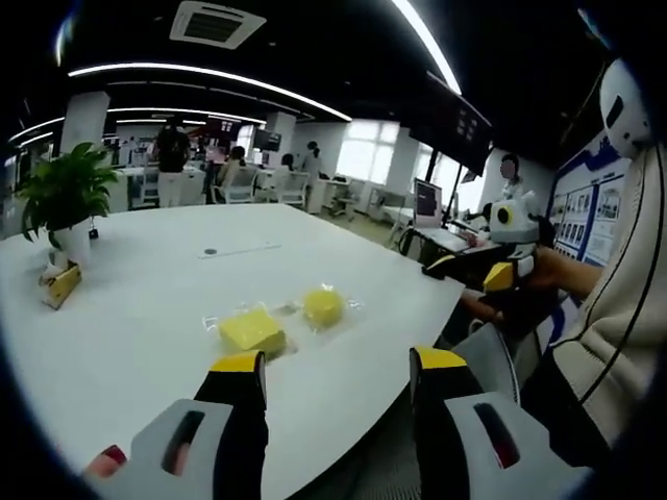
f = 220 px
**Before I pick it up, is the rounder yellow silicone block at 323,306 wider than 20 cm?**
nope

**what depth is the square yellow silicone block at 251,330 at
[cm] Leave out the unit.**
30.4

